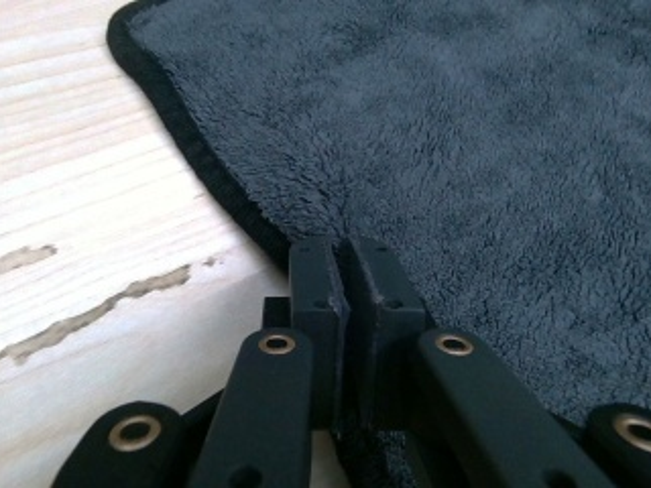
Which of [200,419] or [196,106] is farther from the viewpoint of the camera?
[196,106]

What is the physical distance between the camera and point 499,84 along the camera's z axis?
180mm

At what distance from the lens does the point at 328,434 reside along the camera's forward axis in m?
0.088

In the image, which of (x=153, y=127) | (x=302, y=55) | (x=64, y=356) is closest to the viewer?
(x=64, y=356)

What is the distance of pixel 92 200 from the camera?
128 millimetres

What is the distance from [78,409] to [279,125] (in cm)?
10.4

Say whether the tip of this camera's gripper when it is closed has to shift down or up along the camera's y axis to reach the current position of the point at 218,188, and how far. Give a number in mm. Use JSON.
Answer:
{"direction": "up", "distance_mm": 25}

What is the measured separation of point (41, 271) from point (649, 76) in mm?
243

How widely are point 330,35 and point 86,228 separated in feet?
0.391

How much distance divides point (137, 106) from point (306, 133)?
0.193 feet

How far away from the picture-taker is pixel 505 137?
0.543ft

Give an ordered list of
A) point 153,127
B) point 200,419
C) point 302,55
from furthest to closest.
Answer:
point 302,55
point 153,127
point 200,419

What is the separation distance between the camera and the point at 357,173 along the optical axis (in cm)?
13.7

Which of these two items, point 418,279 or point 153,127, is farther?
point 153,127

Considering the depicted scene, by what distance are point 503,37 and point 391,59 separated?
56 millimetres

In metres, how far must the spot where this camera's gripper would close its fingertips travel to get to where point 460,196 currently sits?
0.051

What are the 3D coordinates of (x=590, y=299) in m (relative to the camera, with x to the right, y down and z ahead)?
(0.070, 0.015, 0.120)

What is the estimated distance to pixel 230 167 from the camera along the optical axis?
139mm

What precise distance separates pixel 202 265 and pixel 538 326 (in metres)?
0.089

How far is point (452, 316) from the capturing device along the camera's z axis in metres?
0.108

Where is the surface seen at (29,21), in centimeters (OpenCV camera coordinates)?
(-11.3, -8.5, 16.0)

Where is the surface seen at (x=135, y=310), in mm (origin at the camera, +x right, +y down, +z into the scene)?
(-51, 18, 114)

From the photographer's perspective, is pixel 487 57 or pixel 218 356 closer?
pixel 218 356

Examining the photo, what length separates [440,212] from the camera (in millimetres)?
132

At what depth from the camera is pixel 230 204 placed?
0.439ft

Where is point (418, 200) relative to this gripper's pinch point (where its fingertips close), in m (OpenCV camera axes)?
(0.025, -0.021, 0.020)

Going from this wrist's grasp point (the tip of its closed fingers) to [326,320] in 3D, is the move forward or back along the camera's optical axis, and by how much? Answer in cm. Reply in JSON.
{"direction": "back", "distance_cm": 3.7}
